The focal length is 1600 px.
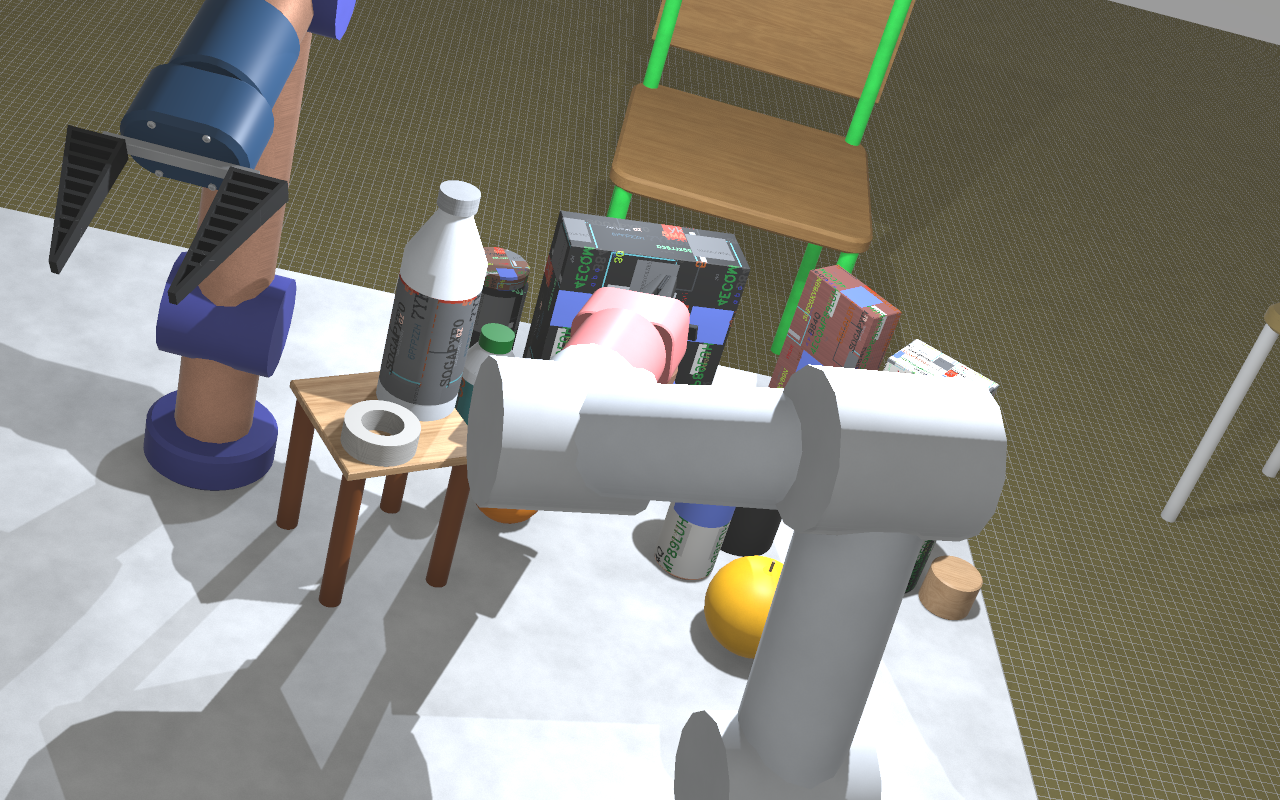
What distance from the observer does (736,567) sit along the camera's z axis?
4.196 feet

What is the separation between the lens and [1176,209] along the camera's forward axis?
4.330 meters

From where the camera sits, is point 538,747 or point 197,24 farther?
point 538,747

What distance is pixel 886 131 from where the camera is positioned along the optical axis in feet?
13.974

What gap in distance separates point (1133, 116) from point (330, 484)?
13.336ft

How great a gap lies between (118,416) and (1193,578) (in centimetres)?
209.5

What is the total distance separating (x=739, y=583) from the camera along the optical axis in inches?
49.77

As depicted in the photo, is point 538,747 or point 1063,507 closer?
point 538,747

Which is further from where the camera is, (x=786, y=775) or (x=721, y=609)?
(x=721, y=609)

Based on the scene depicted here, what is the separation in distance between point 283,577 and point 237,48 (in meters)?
0.440

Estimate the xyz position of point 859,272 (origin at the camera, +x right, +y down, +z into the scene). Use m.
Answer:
(0.484, -0.281, 3.522)

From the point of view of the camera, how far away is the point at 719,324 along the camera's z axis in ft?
4.718

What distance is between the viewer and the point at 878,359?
1494mm

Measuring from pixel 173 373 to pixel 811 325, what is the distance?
0.585 metres

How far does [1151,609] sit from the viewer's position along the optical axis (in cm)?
273.9

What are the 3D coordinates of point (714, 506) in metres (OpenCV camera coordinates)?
(0.061, 0.088, 1.315)

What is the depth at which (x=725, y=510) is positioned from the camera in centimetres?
132.3
